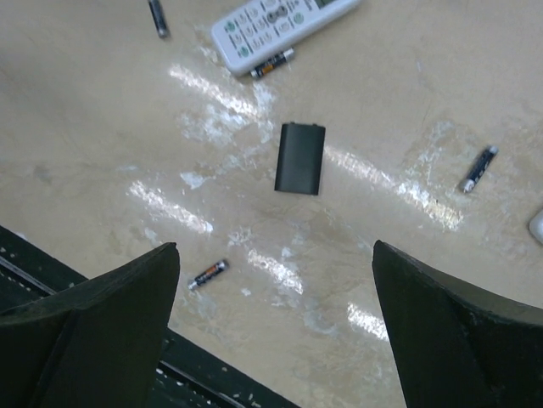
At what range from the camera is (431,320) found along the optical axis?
0.302 ft

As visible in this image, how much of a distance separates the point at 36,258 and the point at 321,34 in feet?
1.17

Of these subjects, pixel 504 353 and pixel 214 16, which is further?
pixel 214 16

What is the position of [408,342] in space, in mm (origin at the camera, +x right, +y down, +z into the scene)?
(42, 43, 108)

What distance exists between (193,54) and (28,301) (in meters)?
0.30

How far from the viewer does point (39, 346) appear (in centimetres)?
6.1

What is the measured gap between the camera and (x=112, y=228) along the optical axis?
0.33 m

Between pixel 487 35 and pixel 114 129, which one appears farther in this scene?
pixel 114 129

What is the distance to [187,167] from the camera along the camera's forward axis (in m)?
0.32

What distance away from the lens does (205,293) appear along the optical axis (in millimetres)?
319

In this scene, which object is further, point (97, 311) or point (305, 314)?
point (305, 314)

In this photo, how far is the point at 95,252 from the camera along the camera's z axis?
13.03 inches

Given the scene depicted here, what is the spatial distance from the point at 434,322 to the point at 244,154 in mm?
245

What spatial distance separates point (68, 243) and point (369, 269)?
29.7cm

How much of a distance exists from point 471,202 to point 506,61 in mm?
122

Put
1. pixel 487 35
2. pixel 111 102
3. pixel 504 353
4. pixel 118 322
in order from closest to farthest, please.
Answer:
1. pixel 504 353
2. pixel 118 322
3. pixel 487 35
4. pixel 111 102

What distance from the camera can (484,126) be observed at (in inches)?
11.14

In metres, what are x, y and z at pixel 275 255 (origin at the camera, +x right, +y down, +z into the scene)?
(-0.003, 0.043, 0.309)

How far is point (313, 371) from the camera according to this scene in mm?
308

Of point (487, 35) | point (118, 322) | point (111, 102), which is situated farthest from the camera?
point (111, 102)

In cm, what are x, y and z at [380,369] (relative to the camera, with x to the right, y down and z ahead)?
(9.3, 14.5, 30.1)

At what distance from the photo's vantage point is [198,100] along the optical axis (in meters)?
0.31

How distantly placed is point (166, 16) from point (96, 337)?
1.056ft
